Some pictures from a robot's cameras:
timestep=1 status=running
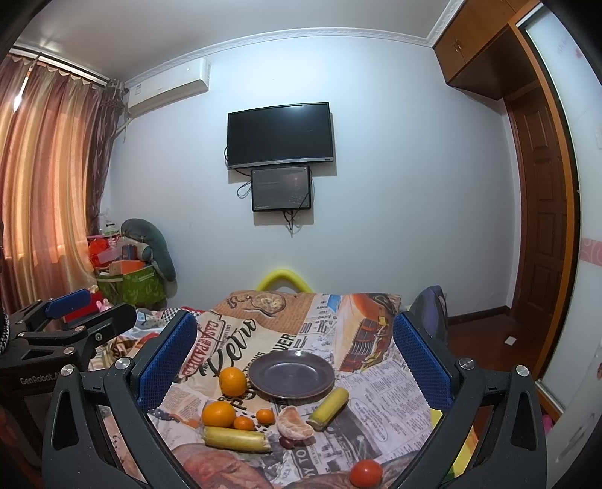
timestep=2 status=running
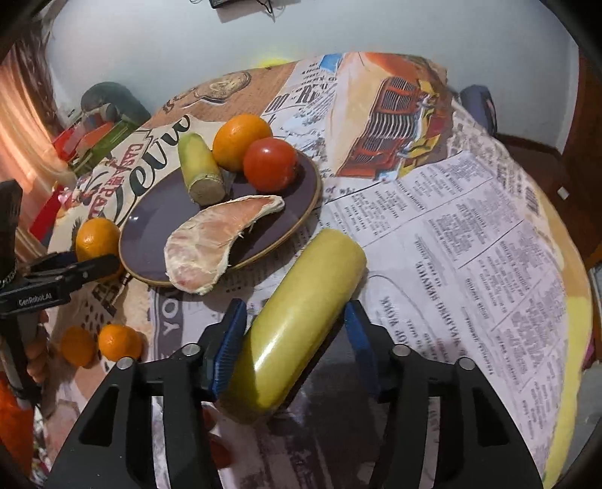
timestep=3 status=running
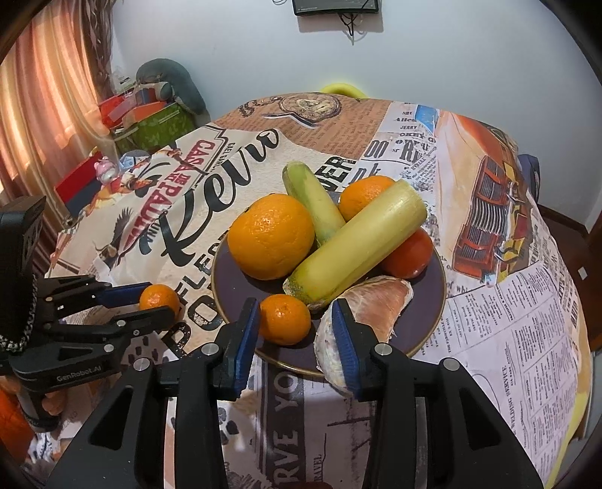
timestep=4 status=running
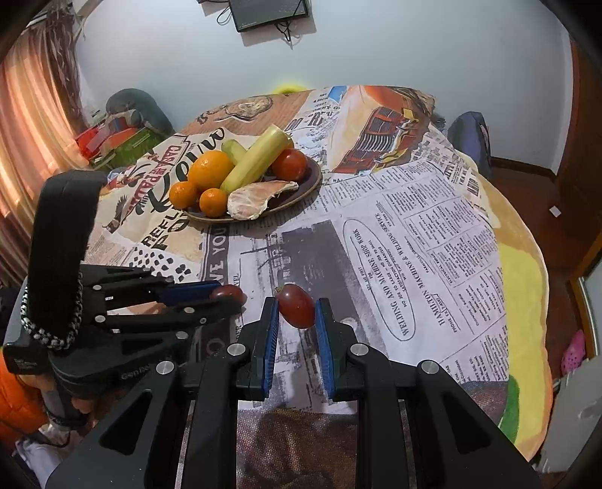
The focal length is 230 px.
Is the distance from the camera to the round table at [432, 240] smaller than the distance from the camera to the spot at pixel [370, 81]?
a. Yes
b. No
a
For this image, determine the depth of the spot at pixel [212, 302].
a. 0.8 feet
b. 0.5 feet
b
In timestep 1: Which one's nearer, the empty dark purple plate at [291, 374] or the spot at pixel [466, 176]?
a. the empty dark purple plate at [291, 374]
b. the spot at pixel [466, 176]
a
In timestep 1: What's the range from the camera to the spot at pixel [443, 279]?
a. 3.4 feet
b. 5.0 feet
b
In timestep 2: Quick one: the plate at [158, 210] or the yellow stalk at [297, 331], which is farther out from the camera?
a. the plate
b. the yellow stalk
a
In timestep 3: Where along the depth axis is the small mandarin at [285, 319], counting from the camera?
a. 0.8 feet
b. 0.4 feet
b
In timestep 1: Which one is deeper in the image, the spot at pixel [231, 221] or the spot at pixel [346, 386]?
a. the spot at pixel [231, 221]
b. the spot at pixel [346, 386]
a
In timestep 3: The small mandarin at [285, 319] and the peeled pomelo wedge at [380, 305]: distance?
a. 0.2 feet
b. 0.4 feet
a
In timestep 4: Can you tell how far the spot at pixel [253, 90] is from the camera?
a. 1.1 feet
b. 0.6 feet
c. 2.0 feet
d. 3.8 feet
d
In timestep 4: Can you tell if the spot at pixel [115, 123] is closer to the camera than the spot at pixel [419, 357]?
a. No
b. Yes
a
